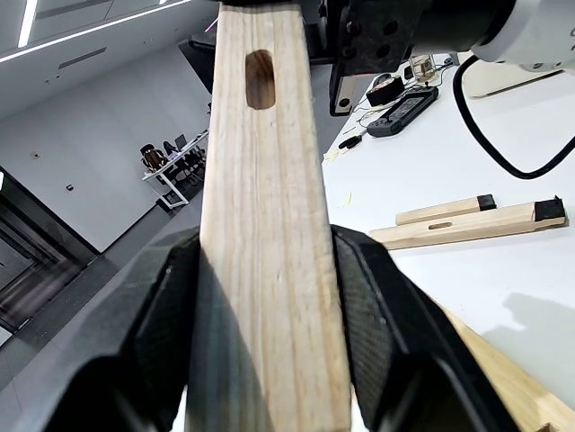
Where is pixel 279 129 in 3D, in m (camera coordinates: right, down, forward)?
(-0.001, -0.036, 0.102)

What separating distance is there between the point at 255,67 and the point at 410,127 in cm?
83.6

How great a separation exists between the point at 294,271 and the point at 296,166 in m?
0.04

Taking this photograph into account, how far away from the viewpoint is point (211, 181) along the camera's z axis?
94 millimetres

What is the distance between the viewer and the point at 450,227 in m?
0.40

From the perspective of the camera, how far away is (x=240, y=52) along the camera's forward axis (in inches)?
4.59

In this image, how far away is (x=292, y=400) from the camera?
6.5cm

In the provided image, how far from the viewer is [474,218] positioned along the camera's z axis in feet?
1.28

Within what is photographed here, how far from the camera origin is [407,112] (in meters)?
0.82

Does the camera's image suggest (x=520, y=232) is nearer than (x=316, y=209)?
No

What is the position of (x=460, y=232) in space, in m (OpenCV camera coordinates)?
(0.252, 0.010, 0.387)

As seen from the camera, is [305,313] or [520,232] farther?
[520,232]

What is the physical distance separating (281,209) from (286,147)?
2.5 centimetres

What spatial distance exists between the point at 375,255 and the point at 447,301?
33.9 cm

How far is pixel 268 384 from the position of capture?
0.07 meters

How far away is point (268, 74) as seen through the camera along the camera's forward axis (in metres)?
0.12

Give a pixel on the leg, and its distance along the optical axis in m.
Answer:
[261, 181], 0.093 m
